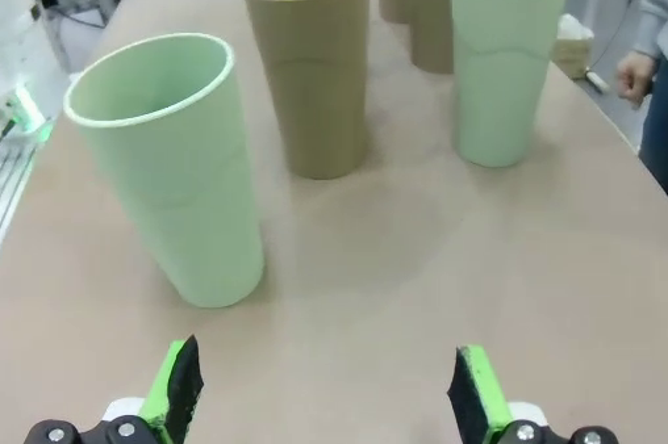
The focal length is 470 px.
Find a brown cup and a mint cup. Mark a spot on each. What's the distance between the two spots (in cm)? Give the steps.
Brown cup: at (308, 7), depth ≈ 27.3 cm
Mint cup: at (203, 221), depth ≈ 24.9 cm
Gap in the image plane ≈ 14.2 cm
Depth gap = 27.3 − 24.9 = 2.4 cm
Distance = √(gap in the image plane² + depth gap²) = √(14.2² + 2.4²) = 14.4 cm
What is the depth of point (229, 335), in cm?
29.7
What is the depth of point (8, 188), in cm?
67.6
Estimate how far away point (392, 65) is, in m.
0.51
